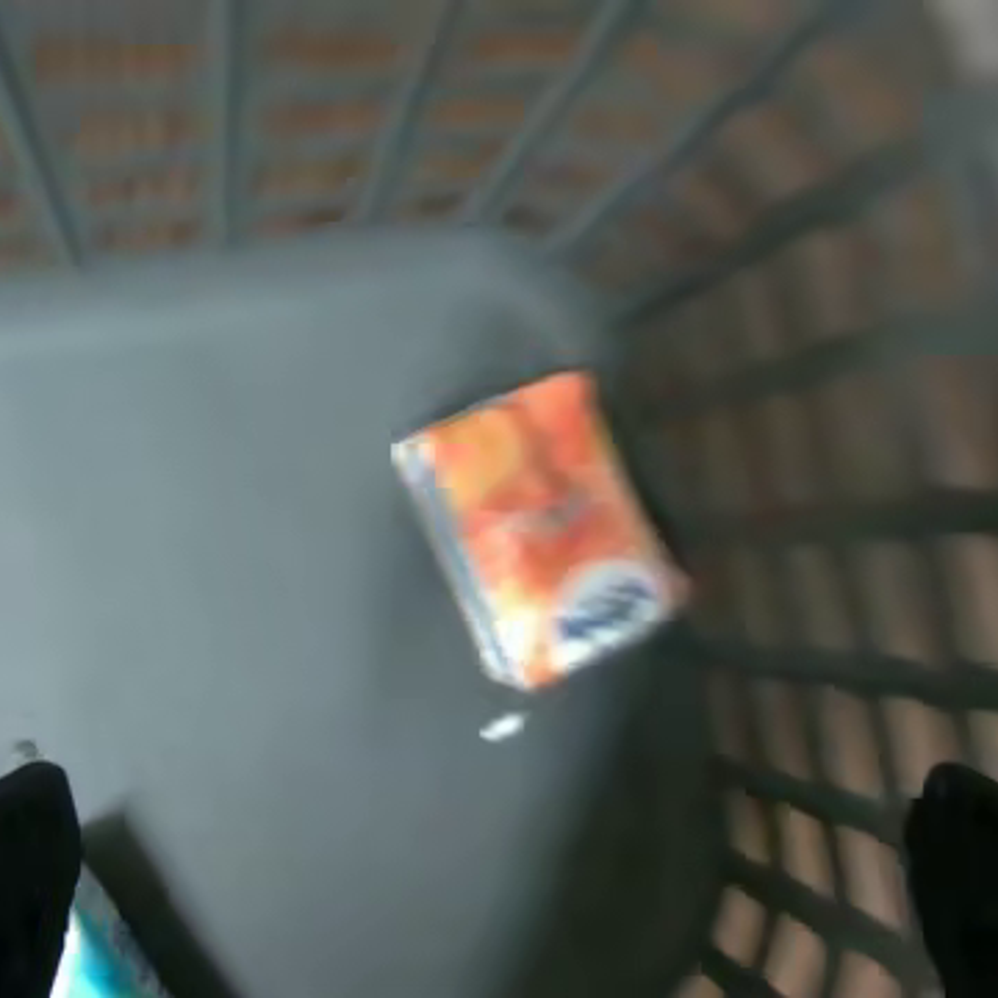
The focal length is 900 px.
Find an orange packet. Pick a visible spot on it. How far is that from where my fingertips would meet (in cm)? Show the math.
Where the fingertips would meet: at (477, 819), depth ≈ 9.5 cm
Orange packet: at (541, 528), depth ≈ 23.5 cm
Ahead = object depth - fingertip depth = 23.5 - 9.5 = 14.0 cm
Right of the fingertips ≈ 1.5 cm
Down from the fingertips ≈ -2.6 cm
Total distance = √(ahead² + right² + down²) = √(14.0² + 1.5² + (-2.6)²) = 14.3 cm
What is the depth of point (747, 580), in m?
0.23
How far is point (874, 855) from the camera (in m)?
0.21
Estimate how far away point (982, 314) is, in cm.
15.9
